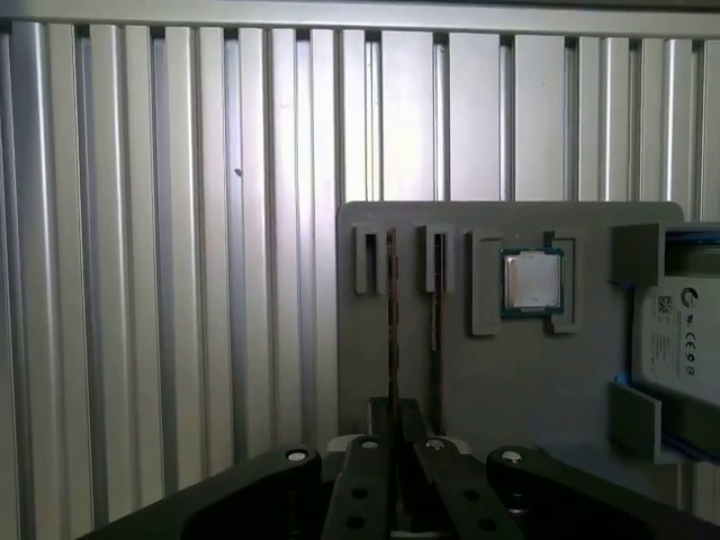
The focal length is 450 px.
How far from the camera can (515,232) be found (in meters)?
0.253

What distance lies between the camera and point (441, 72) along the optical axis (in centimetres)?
25.6

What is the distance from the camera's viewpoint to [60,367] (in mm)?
247

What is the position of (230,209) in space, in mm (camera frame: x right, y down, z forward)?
(-73, -37, 250)

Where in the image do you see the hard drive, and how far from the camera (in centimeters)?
(686,338), 21.8 centimeters

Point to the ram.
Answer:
(392, 326)

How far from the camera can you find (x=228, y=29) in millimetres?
248

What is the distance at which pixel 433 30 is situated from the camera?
25.4 centimetres

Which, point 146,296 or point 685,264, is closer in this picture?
point 685,264

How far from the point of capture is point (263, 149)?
0.250m

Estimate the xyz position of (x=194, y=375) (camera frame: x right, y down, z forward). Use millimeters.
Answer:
(-95, 57, 252)

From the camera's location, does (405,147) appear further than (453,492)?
Yes

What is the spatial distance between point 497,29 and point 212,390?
10.47 inches

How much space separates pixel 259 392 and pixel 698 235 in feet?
0.793

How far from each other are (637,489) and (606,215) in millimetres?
167

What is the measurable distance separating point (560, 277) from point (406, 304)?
8.6 centimetres

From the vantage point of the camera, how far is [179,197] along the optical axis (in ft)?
0.810

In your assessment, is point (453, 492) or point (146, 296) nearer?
point (453, 492)

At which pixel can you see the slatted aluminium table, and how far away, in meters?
(169,282), 0.249 meters

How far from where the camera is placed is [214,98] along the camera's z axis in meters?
0.247

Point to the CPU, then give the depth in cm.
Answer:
(530, 282), 24.3 cm
